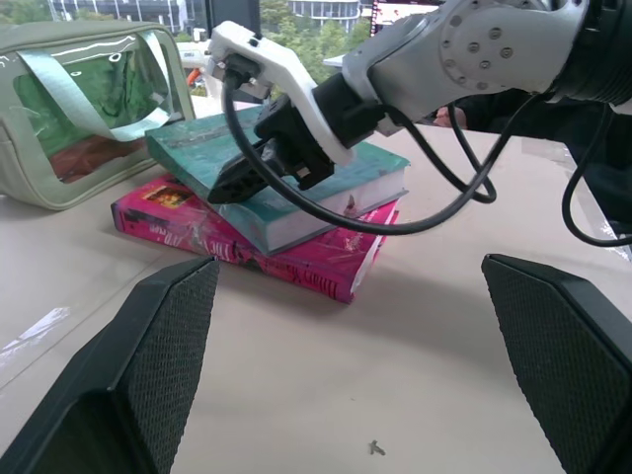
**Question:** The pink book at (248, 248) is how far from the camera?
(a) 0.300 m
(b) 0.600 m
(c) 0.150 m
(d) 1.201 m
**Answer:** a

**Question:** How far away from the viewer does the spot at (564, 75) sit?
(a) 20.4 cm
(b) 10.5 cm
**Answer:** a

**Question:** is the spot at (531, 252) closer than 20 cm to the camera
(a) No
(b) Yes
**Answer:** a

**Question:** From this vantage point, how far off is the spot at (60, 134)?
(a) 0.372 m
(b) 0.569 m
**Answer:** a

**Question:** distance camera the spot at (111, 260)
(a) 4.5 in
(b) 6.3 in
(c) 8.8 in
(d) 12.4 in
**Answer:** d

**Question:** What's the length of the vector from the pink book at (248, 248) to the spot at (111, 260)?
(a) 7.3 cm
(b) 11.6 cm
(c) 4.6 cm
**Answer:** b

